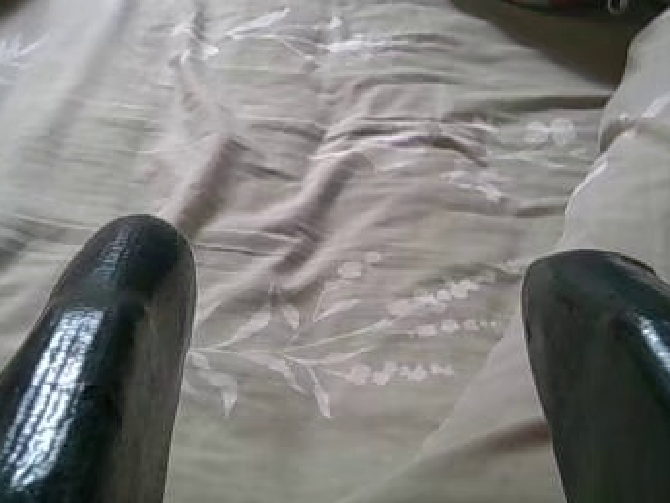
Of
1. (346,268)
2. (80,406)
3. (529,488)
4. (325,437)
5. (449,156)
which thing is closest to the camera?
(80,406)

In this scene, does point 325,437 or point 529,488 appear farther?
point 325,437

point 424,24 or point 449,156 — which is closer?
point 449,156

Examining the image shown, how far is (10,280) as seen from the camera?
500 mm

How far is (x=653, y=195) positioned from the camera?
426 millimetres

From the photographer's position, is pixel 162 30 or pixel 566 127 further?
pixel 162 30

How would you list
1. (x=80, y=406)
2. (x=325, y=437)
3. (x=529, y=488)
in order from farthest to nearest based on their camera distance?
1. (x=325, y=437)
2. (x=529, y=488)
3. (x=80, y=406)

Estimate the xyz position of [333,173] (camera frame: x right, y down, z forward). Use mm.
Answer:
(0, -57, 587)

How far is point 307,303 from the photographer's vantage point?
1.624ft

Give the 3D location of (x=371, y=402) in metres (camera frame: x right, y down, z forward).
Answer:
(0.021, 0.084, 0.443)

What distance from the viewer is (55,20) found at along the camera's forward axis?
28.94 inches

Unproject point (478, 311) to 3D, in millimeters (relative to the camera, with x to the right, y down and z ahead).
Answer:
(90, 37, 494)

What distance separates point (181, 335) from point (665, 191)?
0.385m

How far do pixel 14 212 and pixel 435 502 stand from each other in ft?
1.236

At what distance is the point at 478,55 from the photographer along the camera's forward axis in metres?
0.694

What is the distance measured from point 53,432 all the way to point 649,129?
18.76 inches

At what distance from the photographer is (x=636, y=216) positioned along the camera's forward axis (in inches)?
16.32

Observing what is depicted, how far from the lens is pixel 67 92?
655mm

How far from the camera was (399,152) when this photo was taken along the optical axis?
60.8 cm

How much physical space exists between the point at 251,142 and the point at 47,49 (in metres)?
0.237

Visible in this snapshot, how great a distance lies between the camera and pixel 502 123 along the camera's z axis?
632mm

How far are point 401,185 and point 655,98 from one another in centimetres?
17.9

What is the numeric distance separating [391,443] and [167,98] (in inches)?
14.36
